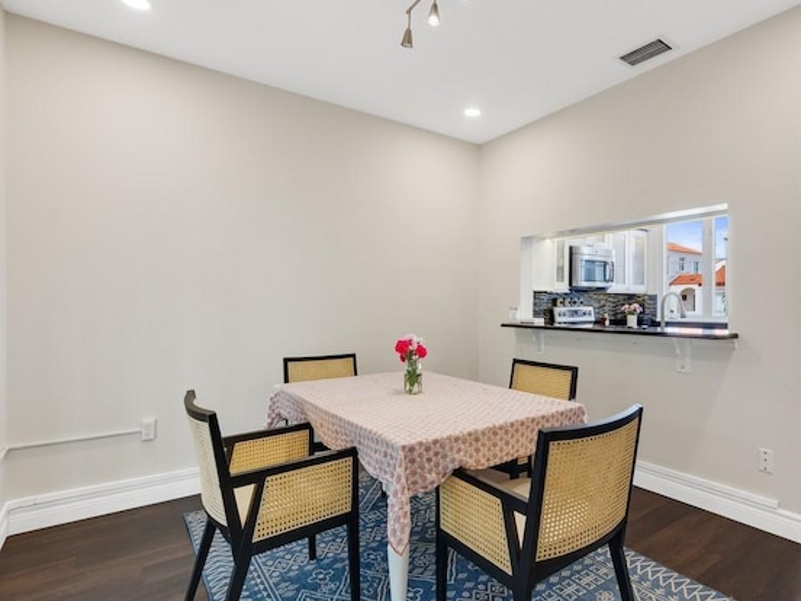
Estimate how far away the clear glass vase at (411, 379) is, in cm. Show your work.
Edges: (413, 361), (413, 395)
True span ≈ 18.0 cm
Apparent span = 395 − 361 = 34 px
Focal length ≈ 460 px
Distance = focal length × true span / apparent span = 460 × 18.0 / 34 = 243.5 cm
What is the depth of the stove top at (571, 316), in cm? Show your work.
Edges: (553, 315), (594, 313)
True span ≈ 37.7 cm
Apparent span = √((594 − 553)² + (315 − 313)²) = 41 px
Distance = focal length × true span / apparent span = 460 × 37.7 / 41 = 423.0 cm
